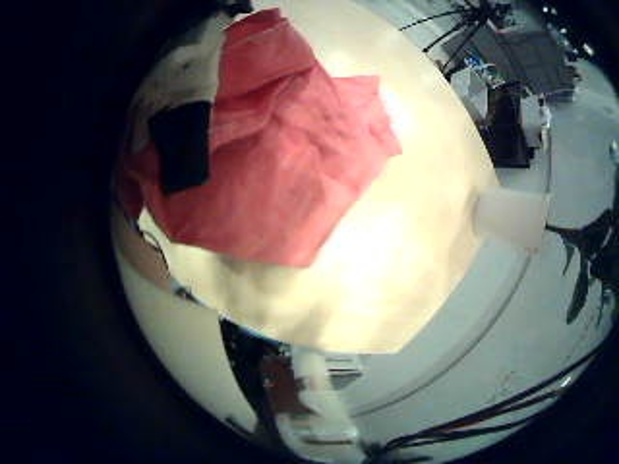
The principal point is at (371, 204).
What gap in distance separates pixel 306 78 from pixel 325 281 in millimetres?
337

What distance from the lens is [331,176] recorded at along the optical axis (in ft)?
0.68

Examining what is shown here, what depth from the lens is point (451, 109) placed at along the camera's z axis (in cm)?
29.0

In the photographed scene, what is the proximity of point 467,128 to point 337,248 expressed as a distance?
1.424 feet

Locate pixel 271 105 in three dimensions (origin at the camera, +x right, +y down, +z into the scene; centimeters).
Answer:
(-13.1, -13.1, 14.3)

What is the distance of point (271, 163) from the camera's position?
15.5cm

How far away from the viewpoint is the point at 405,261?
1.010 feet

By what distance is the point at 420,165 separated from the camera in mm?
278

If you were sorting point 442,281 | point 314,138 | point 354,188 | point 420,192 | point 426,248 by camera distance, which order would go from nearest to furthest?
1. point 314,138
2. point 354,188
3. point 420,192
4. point 426,248
5. point 442,281

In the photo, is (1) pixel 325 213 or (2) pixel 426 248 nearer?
(1) pixel 325 213

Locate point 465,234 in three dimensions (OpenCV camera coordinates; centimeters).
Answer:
(28.3, 9.2, 38.5)

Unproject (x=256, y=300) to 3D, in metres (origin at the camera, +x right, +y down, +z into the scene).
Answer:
(-0.221, 0.185, 0.196)

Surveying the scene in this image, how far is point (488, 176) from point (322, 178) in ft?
1.65

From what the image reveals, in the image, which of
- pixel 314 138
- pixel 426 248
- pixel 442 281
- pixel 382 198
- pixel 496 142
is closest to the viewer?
pixel 314 138

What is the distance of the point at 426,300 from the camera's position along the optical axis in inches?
14.80

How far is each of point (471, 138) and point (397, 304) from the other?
1.616ft

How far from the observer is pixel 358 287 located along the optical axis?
274mm

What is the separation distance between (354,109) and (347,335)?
1.622 ft

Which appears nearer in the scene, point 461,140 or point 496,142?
point 461,140

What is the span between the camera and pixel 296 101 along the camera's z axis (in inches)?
6.27

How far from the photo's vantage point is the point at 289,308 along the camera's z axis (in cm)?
22.4

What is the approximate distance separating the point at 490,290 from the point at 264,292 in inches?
40.32

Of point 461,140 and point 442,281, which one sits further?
point 442,281
